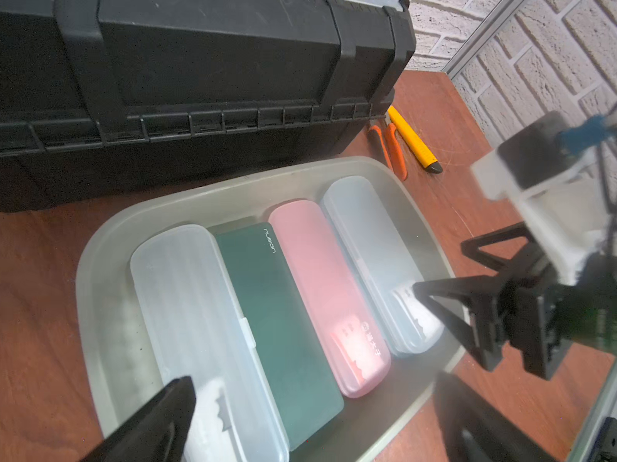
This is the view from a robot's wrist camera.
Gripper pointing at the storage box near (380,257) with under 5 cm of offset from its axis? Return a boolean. false
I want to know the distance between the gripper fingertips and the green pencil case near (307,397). roughly 17.5 cm
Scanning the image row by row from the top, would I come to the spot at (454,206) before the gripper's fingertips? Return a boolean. true
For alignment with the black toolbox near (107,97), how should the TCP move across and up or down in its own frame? 13.1 cm left; 8.9 cm up
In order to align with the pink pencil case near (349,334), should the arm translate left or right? right
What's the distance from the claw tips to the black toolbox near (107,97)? roughly 19.8 cm
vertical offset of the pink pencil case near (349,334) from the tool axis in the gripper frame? 13.8 cm down
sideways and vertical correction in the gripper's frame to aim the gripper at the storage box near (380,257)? 8.0 cm right; 8.0 cm down
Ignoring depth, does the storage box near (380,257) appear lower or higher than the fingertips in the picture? higher
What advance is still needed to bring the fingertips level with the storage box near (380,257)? roughly 21.8 cm
